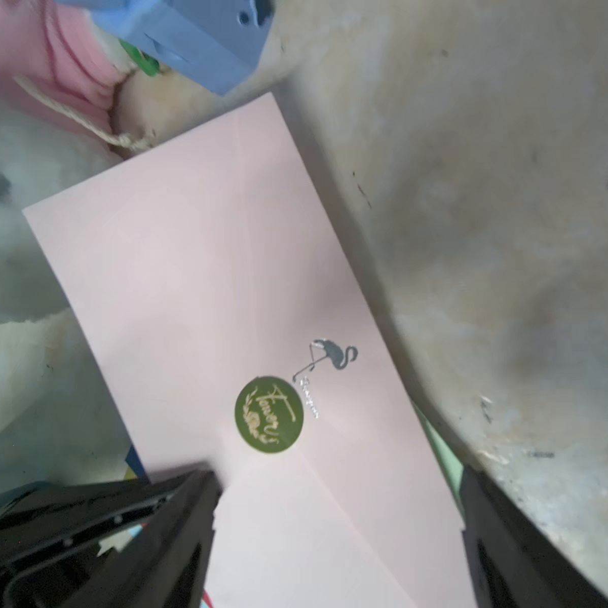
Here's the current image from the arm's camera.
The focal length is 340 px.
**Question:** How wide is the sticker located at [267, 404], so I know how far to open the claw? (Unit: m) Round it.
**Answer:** 0.03 m

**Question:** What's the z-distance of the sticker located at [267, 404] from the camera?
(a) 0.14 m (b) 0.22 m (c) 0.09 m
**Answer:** a

